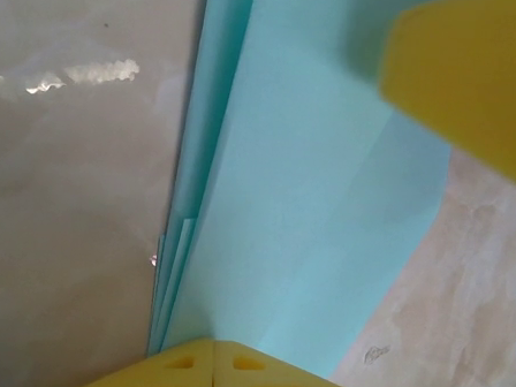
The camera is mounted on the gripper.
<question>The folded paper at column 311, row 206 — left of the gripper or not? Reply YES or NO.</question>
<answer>NO.</answer>
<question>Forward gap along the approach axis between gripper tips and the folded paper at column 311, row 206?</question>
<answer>The folded paper at column 311, row 206 is 0.019 meters ahead.</answer>
